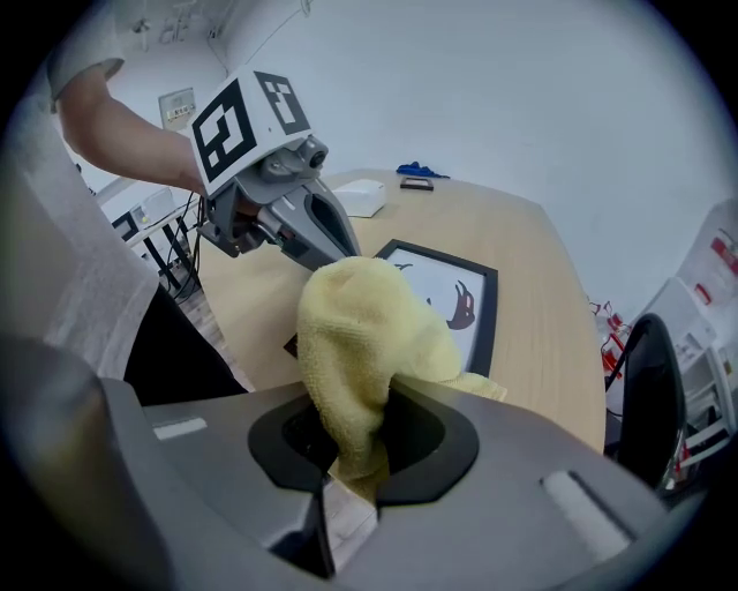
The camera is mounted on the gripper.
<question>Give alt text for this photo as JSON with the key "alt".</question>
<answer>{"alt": "A gripper holds a yellow cloth near a black-framed picture on a table, with a second gripper beside it."}</answer>
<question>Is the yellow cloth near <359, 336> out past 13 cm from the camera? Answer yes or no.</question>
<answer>no</answer>
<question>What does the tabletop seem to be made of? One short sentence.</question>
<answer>It seems to be made of light wood or a wood-look laminate.</answer>
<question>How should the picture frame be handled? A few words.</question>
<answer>Gently, holding it by its edges</answer>
